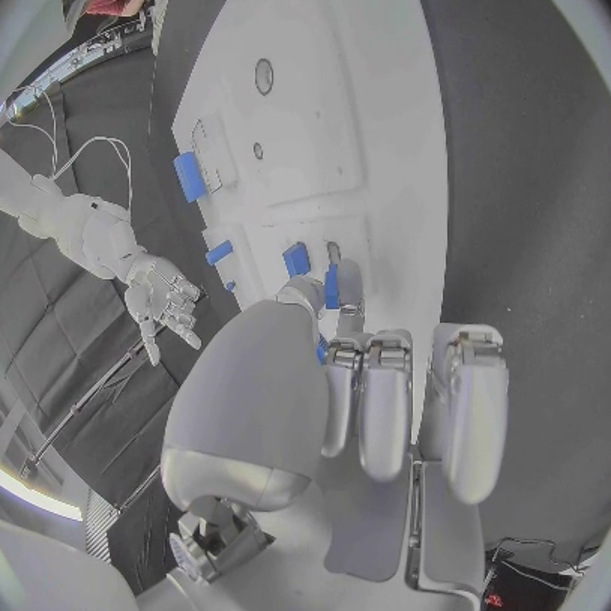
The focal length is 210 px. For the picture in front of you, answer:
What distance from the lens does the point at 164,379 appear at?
36.46 inches

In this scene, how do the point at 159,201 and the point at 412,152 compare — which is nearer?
the point at 412,152

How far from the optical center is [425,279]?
119mm

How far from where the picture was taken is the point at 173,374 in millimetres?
956

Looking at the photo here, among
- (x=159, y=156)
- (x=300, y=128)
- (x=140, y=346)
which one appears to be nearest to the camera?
(x=300, y=128)

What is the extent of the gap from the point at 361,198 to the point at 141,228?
1259mm

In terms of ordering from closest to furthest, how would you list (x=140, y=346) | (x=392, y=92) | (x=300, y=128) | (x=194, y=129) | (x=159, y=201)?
(x=392, y=92), (x=300, y=128), (x=194, y=129), (x=140, y=346), (x=159, y=201)

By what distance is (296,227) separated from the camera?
0.173 metres

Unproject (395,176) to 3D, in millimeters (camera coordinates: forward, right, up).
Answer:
(104, 52, 60)

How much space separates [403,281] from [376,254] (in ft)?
0.080

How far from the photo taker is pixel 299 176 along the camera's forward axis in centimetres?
14.4

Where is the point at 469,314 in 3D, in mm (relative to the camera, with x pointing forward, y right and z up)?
(107, 105, -4)

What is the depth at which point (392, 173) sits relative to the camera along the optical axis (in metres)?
0.104

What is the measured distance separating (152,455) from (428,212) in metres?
1.381

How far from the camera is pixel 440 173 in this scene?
86mm

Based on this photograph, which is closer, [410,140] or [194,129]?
[410,140]

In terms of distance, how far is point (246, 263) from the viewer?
0.869ft

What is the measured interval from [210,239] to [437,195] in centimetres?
33.6

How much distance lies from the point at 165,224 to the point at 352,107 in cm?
125.0

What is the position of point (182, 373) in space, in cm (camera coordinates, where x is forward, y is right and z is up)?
(99.0, -68.4, -29.8)

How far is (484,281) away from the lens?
93 millimetres

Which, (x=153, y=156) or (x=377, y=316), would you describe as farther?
(x=153, y=156)
